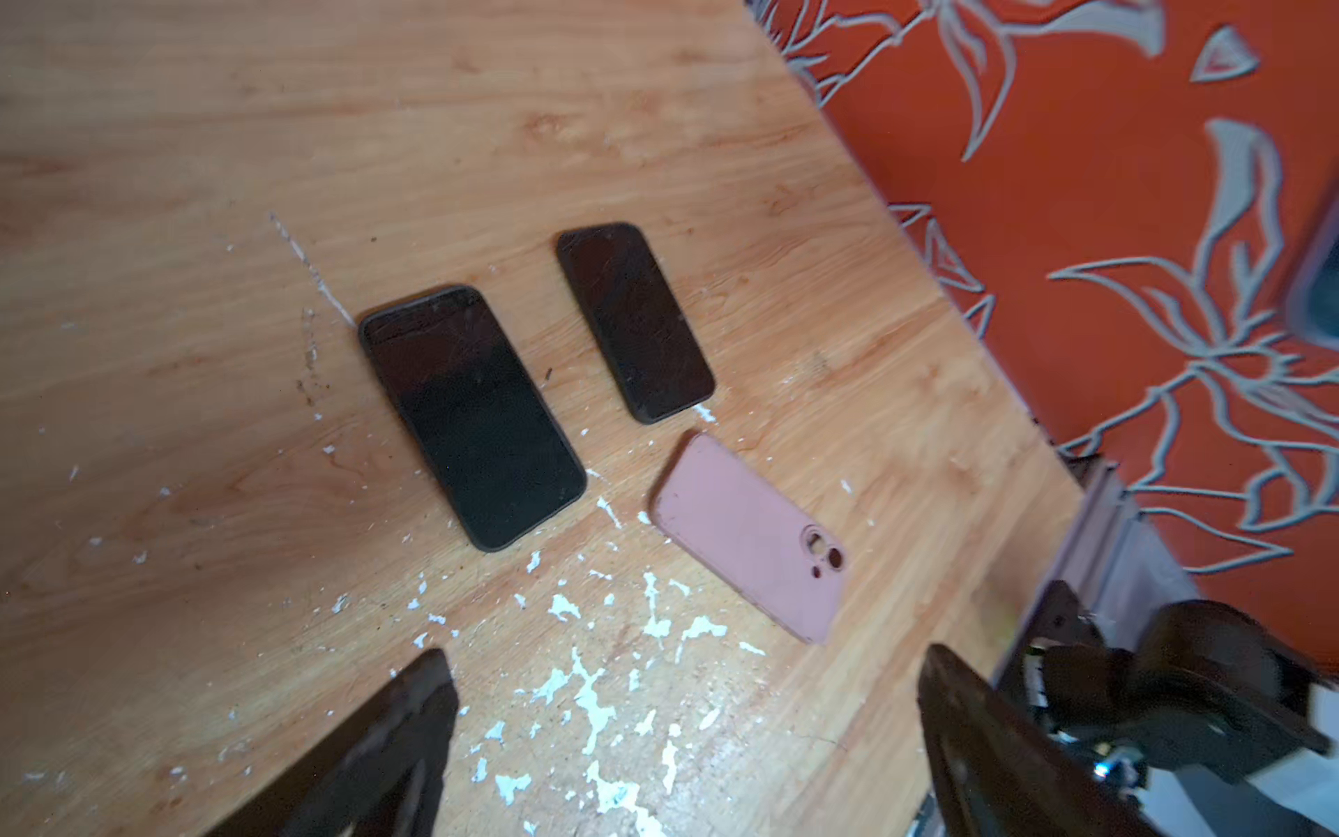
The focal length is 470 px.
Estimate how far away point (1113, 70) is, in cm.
44.5
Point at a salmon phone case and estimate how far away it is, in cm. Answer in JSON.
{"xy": [722, 513], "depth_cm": 32.4}
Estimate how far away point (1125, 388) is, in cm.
53.4
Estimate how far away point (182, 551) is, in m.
0.215
